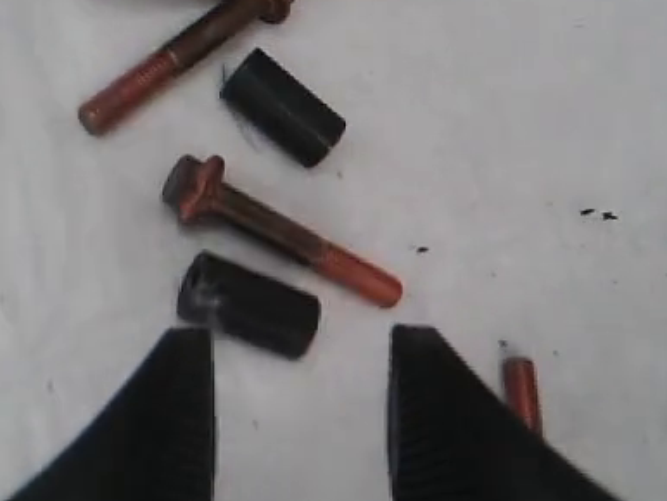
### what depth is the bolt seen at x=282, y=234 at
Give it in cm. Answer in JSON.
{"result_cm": 22.8}

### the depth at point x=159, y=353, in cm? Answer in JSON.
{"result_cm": 10.7}

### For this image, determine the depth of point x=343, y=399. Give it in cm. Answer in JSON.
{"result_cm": 24.1}

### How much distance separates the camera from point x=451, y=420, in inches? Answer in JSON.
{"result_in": 3.6}

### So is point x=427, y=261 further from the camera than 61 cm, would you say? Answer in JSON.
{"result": false}

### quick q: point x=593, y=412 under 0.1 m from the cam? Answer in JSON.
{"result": false}

